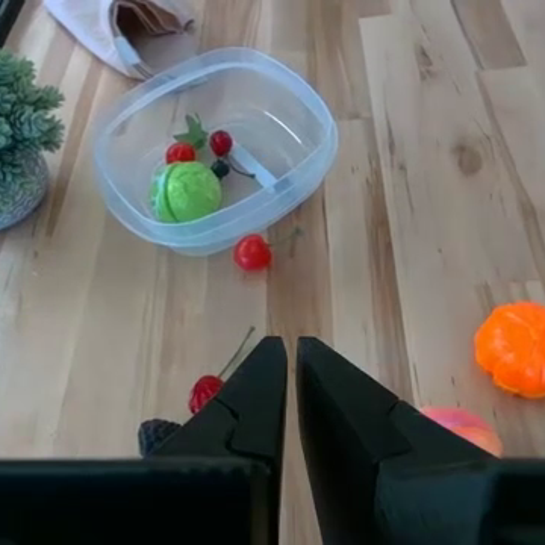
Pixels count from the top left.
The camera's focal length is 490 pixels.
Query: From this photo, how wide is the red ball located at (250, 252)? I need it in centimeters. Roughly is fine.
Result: Looks like 3 centimeters.
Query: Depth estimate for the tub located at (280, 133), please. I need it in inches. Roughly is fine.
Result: 17 inches from the camera.
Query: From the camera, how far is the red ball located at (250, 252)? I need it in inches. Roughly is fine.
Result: It's roughly 13 inches from the lens.
